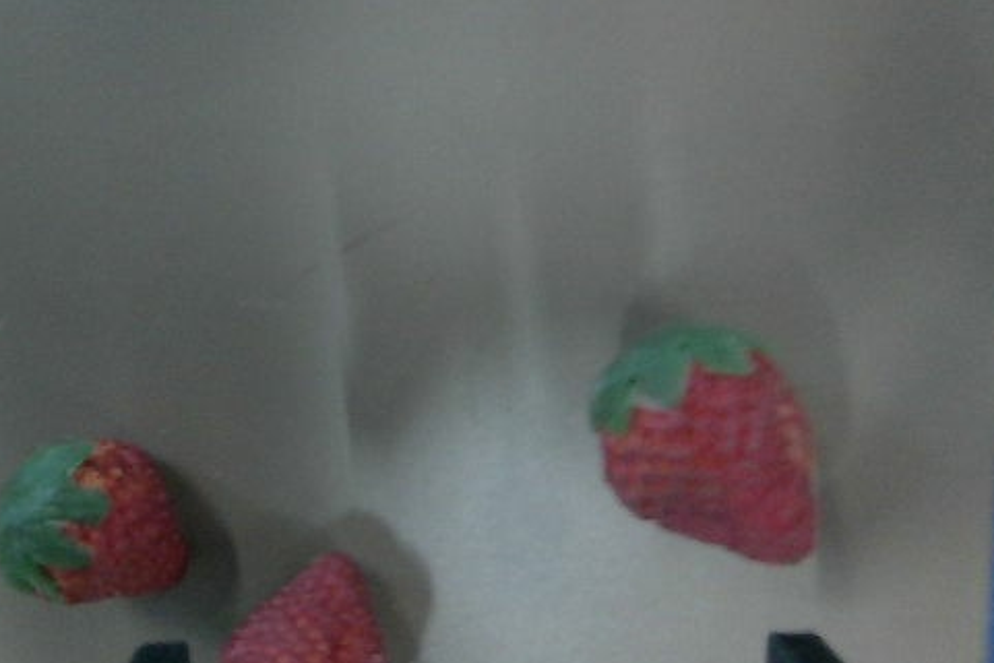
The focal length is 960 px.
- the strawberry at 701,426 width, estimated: 3 cm
